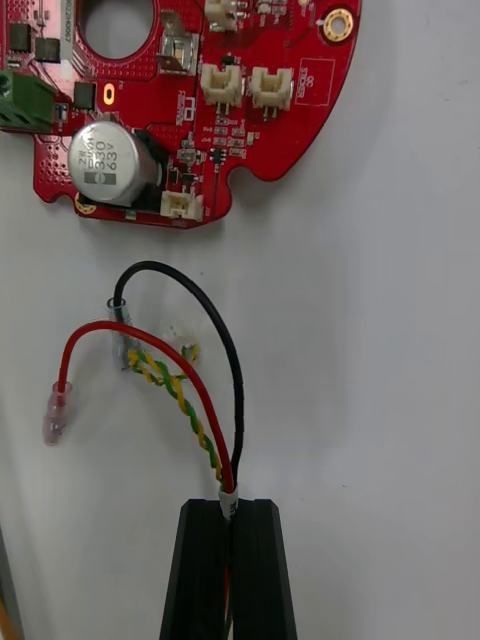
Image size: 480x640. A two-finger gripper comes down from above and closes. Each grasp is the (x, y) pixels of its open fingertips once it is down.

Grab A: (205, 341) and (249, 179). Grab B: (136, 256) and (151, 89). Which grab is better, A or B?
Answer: B

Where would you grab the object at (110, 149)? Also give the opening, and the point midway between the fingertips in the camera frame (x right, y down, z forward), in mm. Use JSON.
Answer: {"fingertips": [[132, 258], [168, 87]], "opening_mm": 39, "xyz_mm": [-19, -33, 91]}

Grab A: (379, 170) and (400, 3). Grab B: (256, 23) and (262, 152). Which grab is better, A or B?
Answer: B

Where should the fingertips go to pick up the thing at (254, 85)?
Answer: [[244, 159], [254, 18]]

